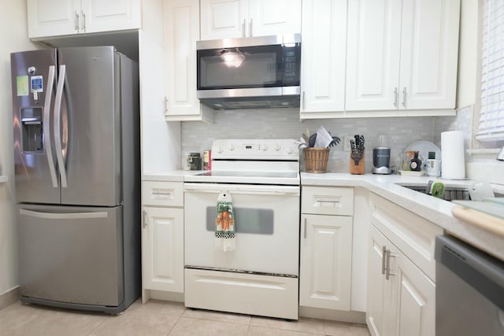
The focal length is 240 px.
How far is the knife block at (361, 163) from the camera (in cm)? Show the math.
Edge pixels: (363, 152), (363, 174)
Physical span ~ 17.0 cm
Span in pixels = 174 - 152 = 22 px
Depth = focal length * physical span / span in pixels = 240 * 17.0 / 22 = 185.5 cm
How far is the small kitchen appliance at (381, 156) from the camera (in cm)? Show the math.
Edge pixels: (381, 134), (381, 174)
Physical span ~ 30.5 cm
Span in pixels = 174 - 134 = 40 px
Depth = focal length * physical span / span in pixels = 240 * 30.5 / 40 = 183.0 cm
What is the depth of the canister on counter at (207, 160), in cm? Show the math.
Edge pixels: (207, 150), (207, 170)
Physical span ~ 18.1 cm
Span in pixels = 170 - 150 = 20 px
Depth = focal length * physical span / span in pixels = 240 * 18.1 / 20 = 217.2 cm
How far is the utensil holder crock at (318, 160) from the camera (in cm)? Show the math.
Edge pixels: (303, 158), (328, 158)
Physical span ~ 19.2 cm
Span in pixels = 328 - 303 = 25 px
Depth = focal length * physical span / span in pixels = 240 * 19.2 / 25 = 184.3 cm
